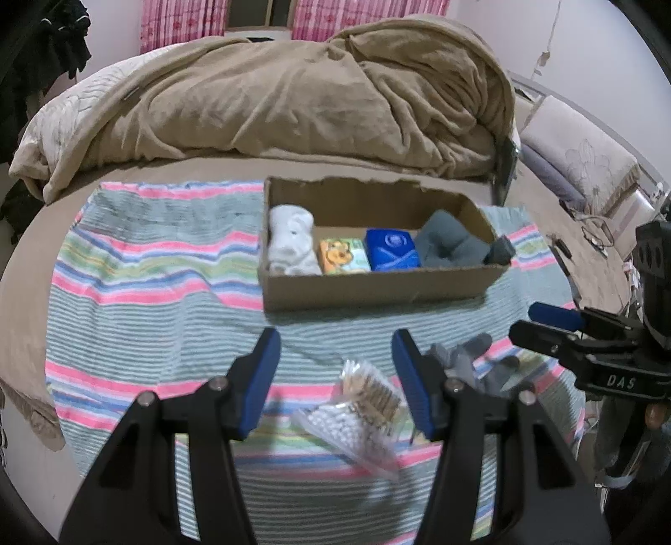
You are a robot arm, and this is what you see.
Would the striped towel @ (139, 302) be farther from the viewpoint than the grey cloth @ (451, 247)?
nope
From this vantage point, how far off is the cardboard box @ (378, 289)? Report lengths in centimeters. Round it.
22 cm
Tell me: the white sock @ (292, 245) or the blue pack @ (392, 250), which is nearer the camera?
the white sock
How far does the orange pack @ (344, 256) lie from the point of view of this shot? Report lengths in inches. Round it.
10 in
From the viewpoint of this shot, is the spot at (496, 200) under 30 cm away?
nope
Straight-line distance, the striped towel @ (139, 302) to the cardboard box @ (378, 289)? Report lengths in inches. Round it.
9 in
